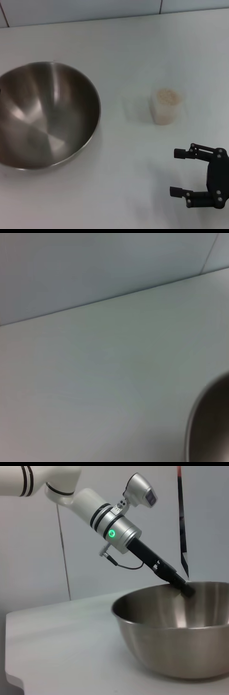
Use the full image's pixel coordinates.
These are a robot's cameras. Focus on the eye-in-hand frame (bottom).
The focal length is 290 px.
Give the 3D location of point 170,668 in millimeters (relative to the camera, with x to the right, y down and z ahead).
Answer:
(74, 116, 379)

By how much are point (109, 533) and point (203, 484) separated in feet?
1.57

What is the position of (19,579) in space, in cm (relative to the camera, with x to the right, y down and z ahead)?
(-27.7, -0.3, 85.4)

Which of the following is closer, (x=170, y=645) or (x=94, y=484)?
(x=170, y=645)

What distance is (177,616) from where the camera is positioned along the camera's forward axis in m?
0.54

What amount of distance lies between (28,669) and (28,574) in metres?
0.44

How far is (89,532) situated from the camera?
0.90 metres

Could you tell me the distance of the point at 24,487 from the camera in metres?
0.48

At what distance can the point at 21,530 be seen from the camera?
83.8 centimetres

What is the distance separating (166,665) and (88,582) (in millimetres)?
581

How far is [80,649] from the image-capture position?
0.53 metres

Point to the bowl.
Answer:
(196,629)

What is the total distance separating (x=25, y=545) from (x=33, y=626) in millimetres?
269

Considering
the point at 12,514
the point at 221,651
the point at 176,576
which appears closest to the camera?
the point at 221,651

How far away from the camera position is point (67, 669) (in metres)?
0.46

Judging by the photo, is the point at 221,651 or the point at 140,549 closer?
the point at 221,651

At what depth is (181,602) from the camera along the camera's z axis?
54.5 cm

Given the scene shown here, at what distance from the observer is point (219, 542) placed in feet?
2.80
